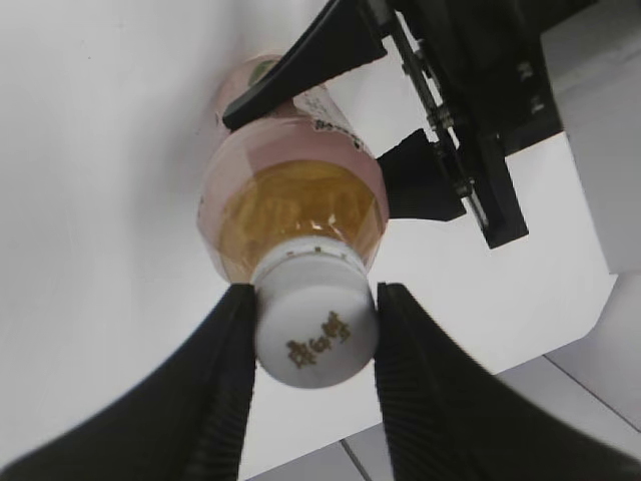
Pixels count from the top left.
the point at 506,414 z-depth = 2.7 in
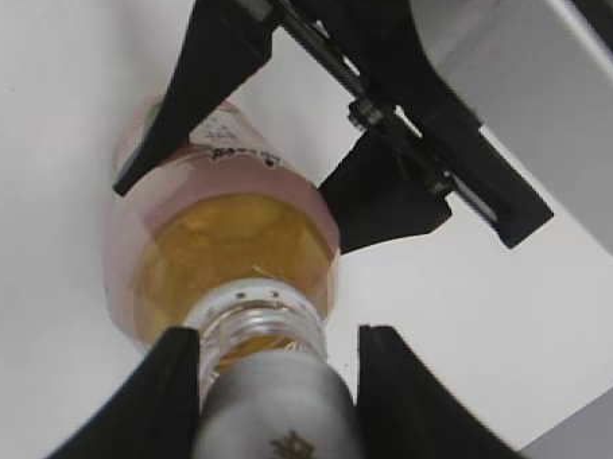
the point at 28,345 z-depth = 13.1 in
